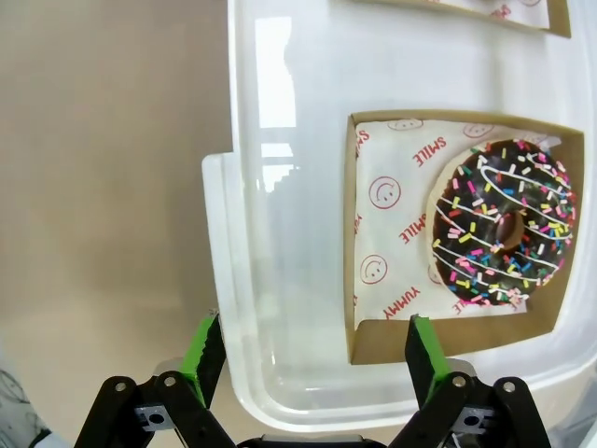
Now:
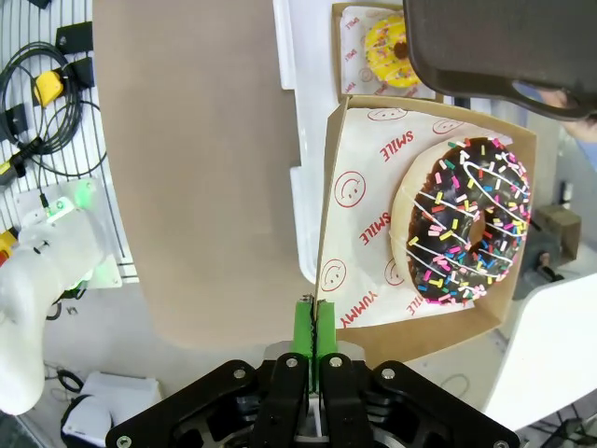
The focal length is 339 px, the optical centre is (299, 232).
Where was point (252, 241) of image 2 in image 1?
[151, 317]
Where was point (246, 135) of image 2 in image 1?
[134, 91]
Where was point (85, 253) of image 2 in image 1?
out of view
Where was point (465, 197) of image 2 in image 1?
moved
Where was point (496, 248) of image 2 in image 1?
moved
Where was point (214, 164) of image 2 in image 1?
[76, 154]
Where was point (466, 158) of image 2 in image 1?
moved
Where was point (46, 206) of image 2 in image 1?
out of view
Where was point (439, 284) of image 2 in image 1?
moved
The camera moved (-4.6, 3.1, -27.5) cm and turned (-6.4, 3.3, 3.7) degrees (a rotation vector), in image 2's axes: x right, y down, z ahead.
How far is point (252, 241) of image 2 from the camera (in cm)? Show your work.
Same point in image 1: (151, 317)
Lens distortion: too large to triangulate
Depth ≈ 49.9 cm
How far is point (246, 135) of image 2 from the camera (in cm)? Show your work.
Same point in image 1: (134, 91)
Lens distortion: too large to triangulate
Depth ≈ 43.7 cm
